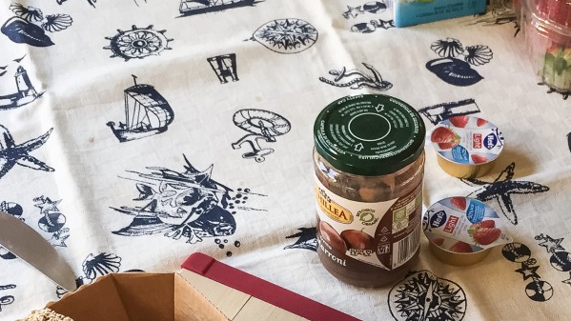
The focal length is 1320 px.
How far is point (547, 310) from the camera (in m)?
0.811
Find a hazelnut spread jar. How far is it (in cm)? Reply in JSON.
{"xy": [368, 188], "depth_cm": 74.6}
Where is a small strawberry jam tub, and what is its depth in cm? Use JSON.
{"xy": [461, 230], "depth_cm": 82.9}
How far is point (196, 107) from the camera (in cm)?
91.0
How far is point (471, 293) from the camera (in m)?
0.819
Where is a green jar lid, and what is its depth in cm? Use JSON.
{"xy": [369, 134], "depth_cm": 73.8}
